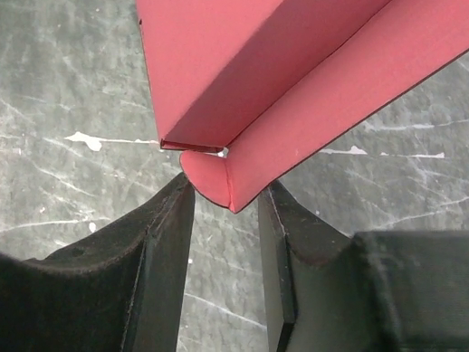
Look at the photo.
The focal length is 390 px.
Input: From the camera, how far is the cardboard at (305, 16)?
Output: Measured from the camera, the cardboard at (305, 16) is 0.095 metres away.
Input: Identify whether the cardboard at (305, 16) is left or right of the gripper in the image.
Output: To bring the tool in line with the cardboard at (305, 16), nudge it right.
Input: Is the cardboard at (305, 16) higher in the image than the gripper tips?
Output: Yes.
